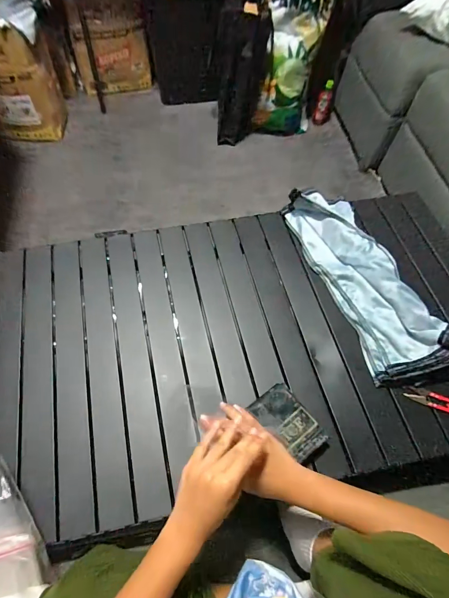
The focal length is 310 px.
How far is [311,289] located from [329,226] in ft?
0.503

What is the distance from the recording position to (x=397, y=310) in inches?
24.38

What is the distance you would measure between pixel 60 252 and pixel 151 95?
1594mm

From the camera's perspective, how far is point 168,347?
1.888 ft

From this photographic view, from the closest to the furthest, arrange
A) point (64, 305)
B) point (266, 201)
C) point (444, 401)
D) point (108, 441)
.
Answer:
point (108, 441), point (444, 401), point (64, 305), point (266, 201)

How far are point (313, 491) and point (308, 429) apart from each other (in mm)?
126

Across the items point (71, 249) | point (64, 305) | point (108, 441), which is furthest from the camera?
point (71, 249)

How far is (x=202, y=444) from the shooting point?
35.4 centimetres

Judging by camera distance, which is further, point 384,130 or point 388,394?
point 384,130

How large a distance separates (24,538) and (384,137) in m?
1.789

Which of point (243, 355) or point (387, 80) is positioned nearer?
point (243, 355)

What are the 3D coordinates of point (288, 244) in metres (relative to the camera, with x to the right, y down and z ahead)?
(0.139, -0.098, 0.755)

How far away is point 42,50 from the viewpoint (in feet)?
5.117

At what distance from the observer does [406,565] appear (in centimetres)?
22.2

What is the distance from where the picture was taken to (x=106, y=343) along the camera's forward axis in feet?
1.881

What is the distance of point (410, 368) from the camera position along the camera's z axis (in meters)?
0.552

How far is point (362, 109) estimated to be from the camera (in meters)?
1.669

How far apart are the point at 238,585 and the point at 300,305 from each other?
20.08 inches

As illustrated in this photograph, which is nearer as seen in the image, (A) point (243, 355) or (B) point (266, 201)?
(A) point (243, 355)

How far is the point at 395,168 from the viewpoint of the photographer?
1483 mm

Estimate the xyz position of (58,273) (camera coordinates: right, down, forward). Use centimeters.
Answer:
(-35.6, -3.8, 67.6)

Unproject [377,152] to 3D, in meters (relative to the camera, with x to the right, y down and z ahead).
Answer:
(0.650, -0.574, 1.587)

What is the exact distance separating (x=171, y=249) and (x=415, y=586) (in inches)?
26.47
